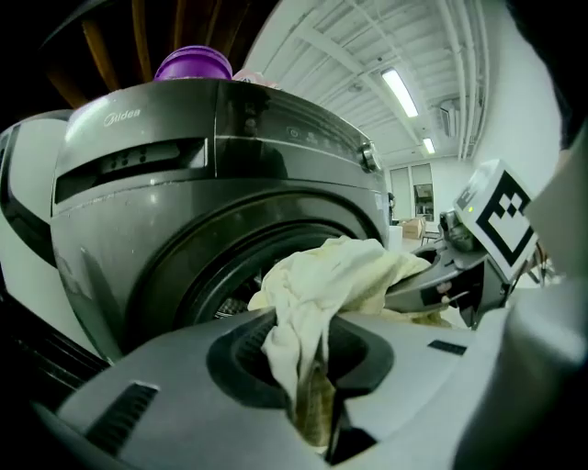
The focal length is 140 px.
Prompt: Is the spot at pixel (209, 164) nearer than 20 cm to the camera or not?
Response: yes

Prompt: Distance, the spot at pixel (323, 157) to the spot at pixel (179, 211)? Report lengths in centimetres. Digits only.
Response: 16.7

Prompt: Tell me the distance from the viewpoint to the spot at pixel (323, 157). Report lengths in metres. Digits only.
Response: 0.161

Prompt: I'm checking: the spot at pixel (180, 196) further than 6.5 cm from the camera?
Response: yes

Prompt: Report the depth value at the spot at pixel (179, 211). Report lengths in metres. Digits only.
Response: 0.084

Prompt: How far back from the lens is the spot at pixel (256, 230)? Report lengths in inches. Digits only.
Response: 4.8

